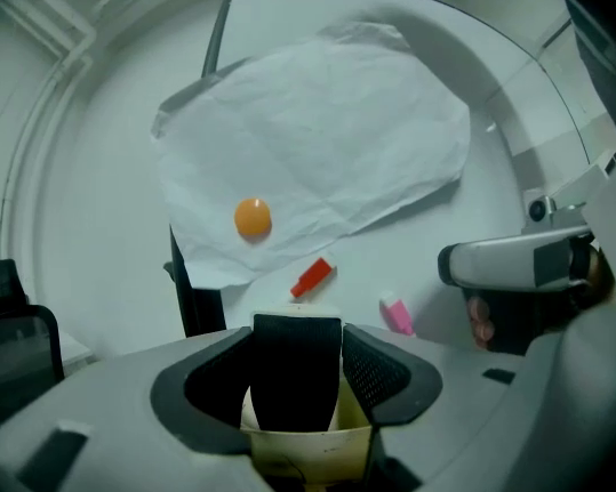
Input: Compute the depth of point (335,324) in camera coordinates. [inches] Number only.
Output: 3.0
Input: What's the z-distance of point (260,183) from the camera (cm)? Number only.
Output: 13.2
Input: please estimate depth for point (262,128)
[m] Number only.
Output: 0.127
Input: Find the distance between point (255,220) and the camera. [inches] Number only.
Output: 5.2
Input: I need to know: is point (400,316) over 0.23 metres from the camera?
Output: No
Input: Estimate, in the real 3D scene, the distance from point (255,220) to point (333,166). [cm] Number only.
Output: 7.6
